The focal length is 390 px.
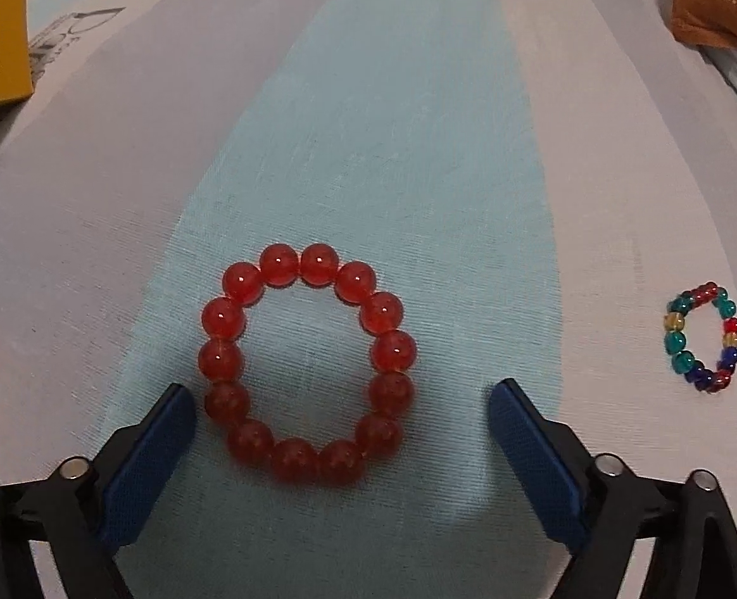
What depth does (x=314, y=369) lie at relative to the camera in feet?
0.385

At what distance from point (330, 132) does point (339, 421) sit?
120 millimetres

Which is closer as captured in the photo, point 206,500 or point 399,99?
point 206,500

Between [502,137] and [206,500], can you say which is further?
[502,137]

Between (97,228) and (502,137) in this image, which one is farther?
(502,137)

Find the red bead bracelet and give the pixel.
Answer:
[308,362]

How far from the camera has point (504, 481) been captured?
10.9cm

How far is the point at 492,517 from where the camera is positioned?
0.341 feet

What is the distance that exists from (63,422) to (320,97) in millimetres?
177

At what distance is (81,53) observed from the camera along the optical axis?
181 millimetres

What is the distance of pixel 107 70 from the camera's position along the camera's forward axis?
0.171m

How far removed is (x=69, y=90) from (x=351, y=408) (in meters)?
0.246

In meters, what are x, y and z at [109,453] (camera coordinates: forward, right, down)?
(0.069, -0.058, 0.036)

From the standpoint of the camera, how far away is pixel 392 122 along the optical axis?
167 millimetres

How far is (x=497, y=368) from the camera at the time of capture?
4.89 inches

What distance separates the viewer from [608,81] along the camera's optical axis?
229mm

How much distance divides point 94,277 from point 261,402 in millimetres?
80

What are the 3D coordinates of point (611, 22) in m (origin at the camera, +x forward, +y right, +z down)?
(0.306, 0.300, -0.323)
